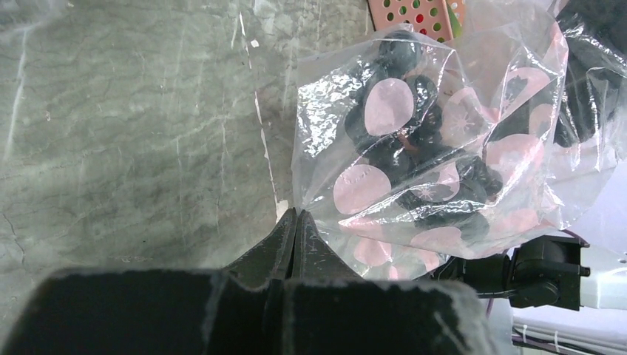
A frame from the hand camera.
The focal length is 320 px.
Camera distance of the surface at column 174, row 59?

19.3 cm.

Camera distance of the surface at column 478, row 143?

16.0 cm.

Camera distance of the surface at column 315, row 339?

3.0 cm.

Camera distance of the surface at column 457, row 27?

31.8 cm.

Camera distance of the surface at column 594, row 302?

36.3 cm.

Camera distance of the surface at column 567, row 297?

37.7 cm.

